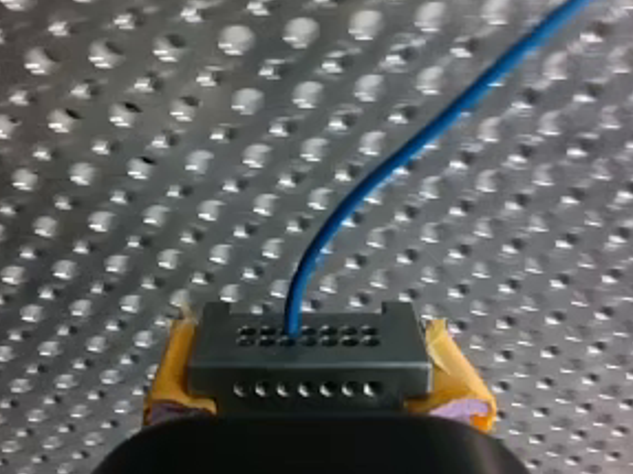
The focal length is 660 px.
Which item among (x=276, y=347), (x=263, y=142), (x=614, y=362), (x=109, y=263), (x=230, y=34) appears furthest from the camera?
(x=614, y=362)

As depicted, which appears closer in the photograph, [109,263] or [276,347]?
[276,347]

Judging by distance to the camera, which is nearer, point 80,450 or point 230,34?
point 230,34

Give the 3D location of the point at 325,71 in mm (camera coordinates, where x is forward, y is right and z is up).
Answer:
(212, 3, 53)

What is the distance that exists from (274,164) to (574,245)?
120mm

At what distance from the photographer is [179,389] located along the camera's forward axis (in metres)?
0.11

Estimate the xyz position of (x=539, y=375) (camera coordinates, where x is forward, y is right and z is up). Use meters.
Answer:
(0.299, 0.099, -0.062)

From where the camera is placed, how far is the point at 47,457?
1.043 ft

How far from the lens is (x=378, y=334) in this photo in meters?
0.12

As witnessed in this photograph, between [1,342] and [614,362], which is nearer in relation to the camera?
[1,342]

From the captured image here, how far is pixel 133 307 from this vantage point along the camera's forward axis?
26.6 cm

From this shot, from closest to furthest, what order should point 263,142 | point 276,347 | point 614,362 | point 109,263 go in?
point 276,347 → point 263,142 → point 109,263 → point 614,362

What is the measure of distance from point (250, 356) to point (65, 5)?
135 millimetres

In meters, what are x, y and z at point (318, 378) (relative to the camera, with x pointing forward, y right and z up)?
(0.114, 0.000, -0.024)

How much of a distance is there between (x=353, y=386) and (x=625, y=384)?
0.24m

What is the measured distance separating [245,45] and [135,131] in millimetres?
47

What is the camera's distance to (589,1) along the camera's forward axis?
205 millimetres

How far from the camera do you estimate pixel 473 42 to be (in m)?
0.21

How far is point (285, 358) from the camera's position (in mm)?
115

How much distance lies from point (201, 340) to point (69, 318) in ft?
0.55

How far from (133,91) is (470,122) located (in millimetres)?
111

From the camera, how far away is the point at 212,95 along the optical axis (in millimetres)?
214

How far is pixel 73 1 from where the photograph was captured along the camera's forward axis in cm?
19.5
